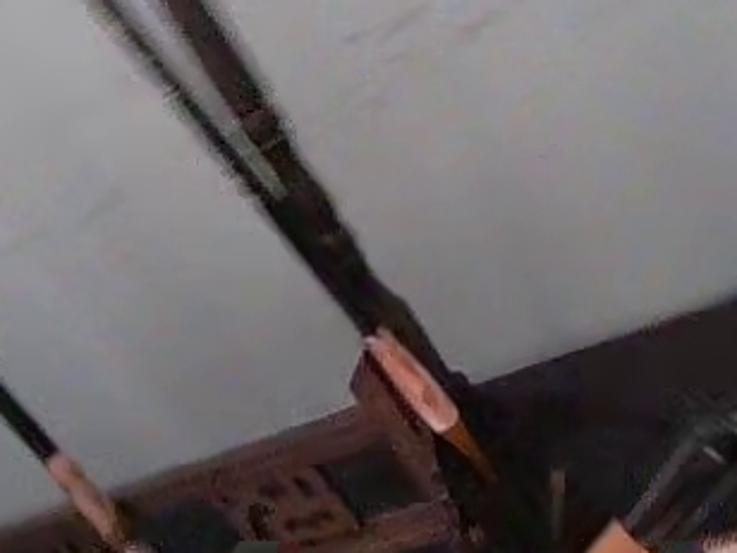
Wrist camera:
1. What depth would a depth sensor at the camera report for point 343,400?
0.525 meters
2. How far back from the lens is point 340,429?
0.309 meters
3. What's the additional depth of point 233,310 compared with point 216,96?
0.258 meters
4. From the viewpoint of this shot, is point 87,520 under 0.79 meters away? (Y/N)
Y
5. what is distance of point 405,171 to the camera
0.439 meters
